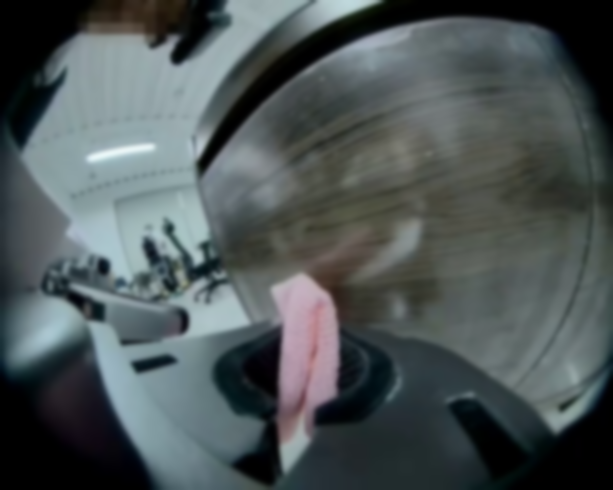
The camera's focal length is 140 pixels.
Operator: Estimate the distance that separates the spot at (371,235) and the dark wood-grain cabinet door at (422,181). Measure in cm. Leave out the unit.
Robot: 4.1
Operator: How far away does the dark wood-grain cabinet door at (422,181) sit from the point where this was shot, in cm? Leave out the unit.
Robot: 5.9
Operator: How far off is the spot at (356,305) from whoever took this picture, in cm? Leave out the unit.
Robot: 10.4
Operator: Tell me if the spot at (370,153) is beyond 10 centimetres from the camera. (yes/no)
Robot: no
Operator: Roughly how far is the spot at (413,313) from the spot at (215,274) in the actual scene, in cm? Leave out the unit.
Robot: 240.8
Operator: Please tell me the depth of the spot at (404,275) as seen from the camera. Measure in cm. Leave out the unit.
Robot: 7.8
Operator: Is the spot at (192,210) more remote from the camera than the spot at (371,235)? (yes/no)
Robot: yes
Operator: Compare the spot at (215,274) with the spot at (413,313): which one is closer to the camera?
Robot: spot at (413,313)
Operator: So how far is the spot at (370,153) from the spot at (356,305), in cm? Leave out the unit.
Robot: 10.3
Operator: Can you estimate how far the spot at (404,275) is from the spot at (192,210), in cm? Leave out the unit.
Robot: 474.7
